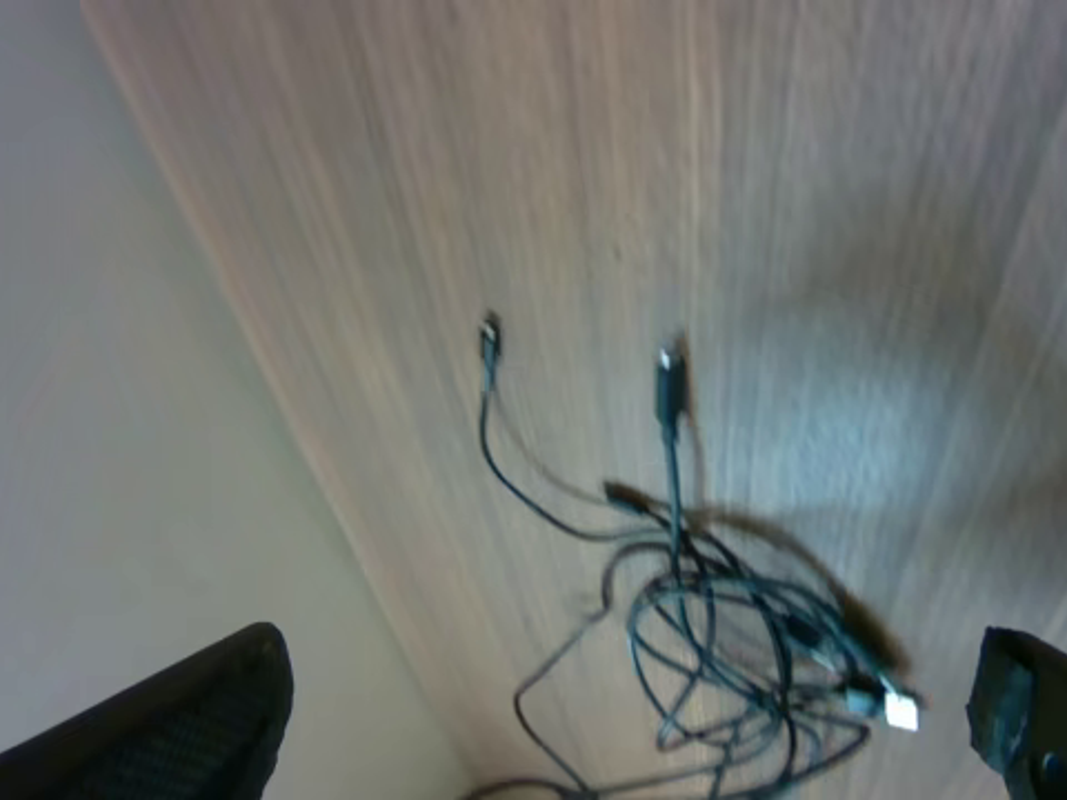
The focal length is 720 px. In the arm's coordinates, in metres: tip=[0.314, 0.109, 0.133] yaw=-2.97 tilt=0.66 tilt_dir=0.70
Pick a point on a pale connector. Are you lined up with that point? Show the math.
Pale connector: at (899, 712)
Spot straight below the gripper: (960, 222)
Offset right in the image: about 0.041 m, ignoring height (the point only appears left of the landing spot because of the viewpoint)
Offset up in the image: about -0.224 m
Image right, in the arm's axes = (cos(yaw), sin(yaw)) = (cos(-2.97), sin(-2.97)) = (-0.985, -0.171)
Image up, in the arm's axes = (-sin(yaw), cos(yaw)) = (0.171, -0.985)
Move = offset right * image right + offset up * image up = 0.041 * (-0.985, -0.171) + (-0.224) * (0.171, -0.985) = (-0.079, 0.214) m
New position = tip + move = (0.314, 0.109) + (-0.079, 0.214) = (0.235, 0.323) m
Length of the move = sqrt((-0.079)^2 + 0.214^2) = 0.228 m
Lined up (within 0.02 m)? 0.228 >= 0.02, so no
